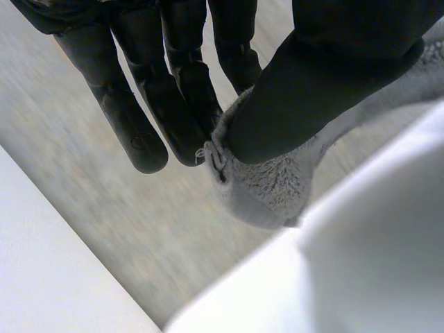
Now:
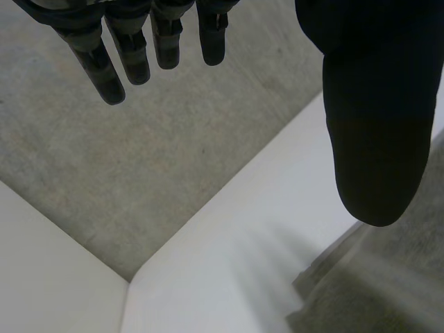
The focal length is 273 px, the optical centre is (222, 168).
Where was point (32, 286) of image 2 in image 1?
out of view
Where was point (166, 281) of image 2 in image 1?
out of view
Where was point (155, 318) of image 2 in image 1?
out of view
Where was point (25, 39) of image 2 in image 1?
[113, 131]
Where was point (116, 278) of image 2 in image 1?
out of view
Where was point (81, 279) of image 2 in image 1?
out of view
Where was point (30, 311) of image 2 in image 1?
out of view
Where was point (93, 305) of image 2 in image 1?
out of view
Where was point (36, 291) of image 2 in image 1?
out of view
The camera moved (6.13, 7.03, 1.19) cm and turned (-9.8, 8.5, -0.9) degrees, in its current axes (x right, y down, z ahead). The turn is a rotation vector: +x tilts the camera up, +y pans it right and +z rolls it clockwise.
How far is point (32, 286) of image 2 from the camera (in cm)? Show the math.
Match in image 1: out of view, so can't triangulate
Depth ≈ 42.5 cm
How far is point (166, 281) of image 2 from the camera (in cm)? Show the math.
Match in image 1: out of view, so can't triangulate
Depth ≈ 52.7 cm
